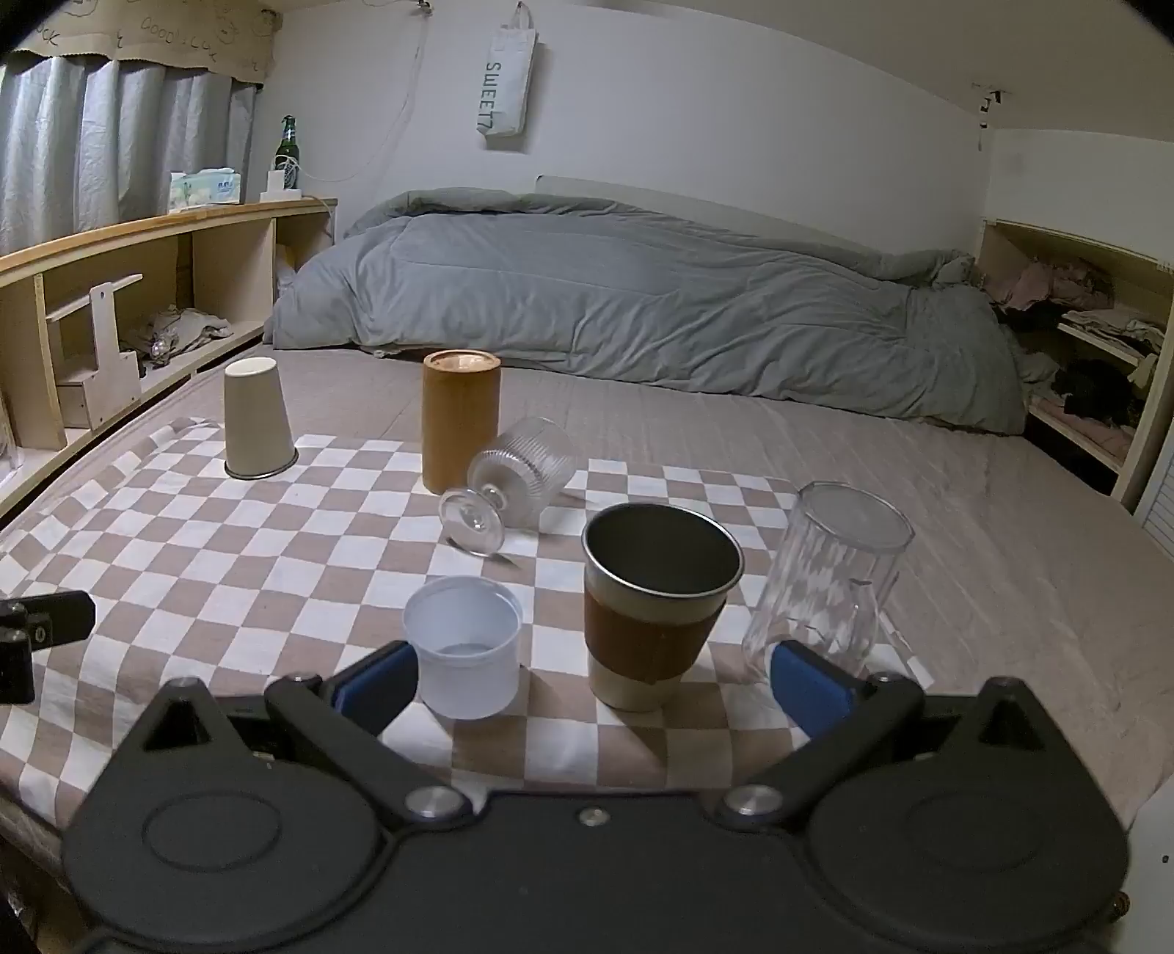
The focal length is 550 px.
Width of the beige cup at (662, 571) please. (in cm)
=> 7.1 cm
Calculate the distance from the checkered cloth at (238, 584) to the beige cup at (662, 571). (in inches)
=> 12.1 in
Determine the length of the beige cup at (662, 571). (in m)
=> 0.113 m
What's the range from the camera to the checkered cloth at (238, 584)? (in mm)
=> 341 mm
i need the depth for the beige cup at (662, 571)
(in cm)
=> 31.4 cm
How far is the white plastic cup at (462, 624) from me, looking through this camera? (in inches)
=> 12.3 in
